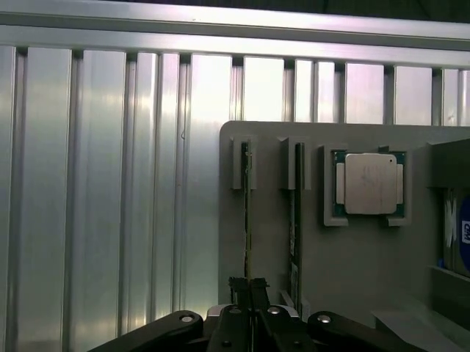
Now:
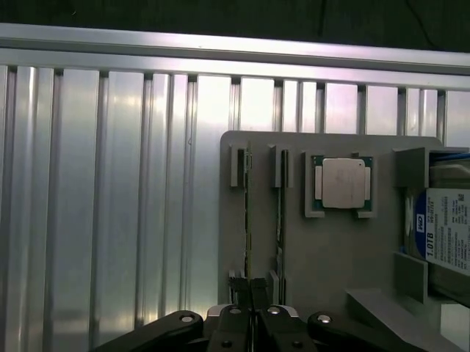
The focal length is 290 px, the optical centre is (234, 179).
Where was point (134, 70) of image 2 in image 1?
[115, 49]
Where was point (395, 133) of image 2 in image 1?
[429, 123]
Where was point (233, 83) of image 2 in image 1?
[234, 64]
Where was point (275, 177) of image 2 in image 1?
[288, 177]
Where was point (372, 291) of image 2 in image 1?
[405, 314]
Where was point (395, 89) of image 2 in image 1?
[429, 70]
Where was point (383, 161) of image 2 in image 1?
[418, 157]
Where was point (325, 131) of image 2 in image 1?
[346, 121]
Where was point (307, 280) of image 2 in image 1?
[326, 302]
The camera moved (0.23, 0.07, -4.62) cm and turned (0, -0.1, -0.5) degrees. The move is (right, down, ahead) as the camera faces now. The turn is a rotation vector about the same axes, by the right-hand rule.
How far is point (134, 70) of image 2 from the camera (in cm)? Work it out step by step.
In image 1: (115, 49)
Lens distortion: small
Without the rotation = (115, 49) rotated by (0, 0.1, 0.5) degrees = (117, 48)
Parallax in y = 48 − 70 = -22 px
Pixels from centre = 48 − 179 = -131 px
Depth = (focal length × move down − pixels from centre × move ahead) / parallax = (290 × 0.07 − (-131) × (-4.62)) / (-22) = (20.3 − 605.22) / (-22) = -584.92 / (-22) = 26.6 cm
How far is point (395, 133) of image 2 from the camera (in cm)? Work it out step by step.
In image 1: (429, 123)
Lens distortion: small
Without the rotation = (429, 123) rotated by (0, 0.1, 0.5) degrees = (430, 125)
Parallax in x = 430 − 395 = 35 px
Pixels from centre = 430 − 234 = 196 px
Depth = (focal length × move right − pixels from centre × move ahead) / parallax = (290 × 0.23 − 196 × (-4.62)) / 35 = (66.7 − (-905.52)) / 35 = 972.22 / 35 = 27.8 cm
